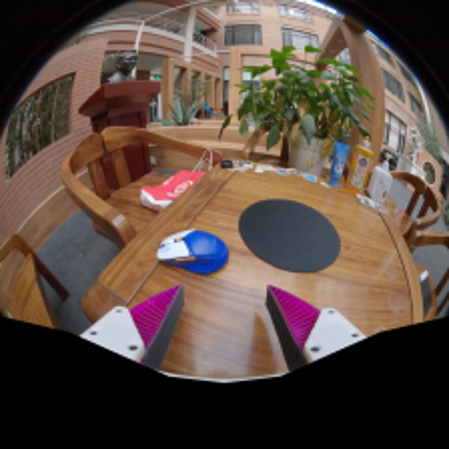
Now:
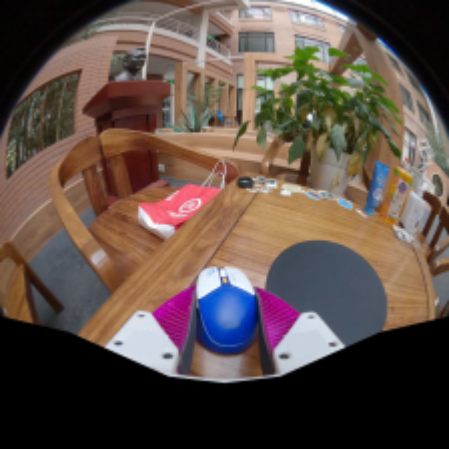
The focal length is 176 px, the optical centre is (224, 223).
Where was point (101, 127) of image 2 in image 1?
[97, 125]
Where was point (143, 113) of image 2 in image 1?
[135, 111]
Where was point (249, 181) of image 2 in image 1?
[230, 163]
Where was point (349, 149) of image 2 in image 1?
[323, 135]
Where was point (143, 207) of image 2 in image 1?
[145, 189]
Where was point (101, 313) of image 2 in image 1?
[126, 248]
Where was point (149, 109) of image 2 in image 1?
[140, 106]
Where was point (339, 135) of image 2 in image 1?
[310, 123]
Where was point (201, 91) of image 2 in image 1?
[187, 85]
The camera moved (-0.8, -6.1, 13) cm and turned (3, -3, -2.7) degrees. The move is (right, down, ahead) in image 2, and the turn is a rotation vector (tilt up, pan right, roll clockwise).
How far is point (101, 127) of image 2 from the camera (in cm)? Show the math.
Match in image 1: (97, 125)
Lens distortion: too large to triangulate
Depth ≈ 96.5 cm
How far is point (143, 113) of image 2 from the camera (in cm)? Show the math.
Match in image 1: (135, 111)
Lens distortion: too large to triangulate
Depth ≈ 110.2 cm
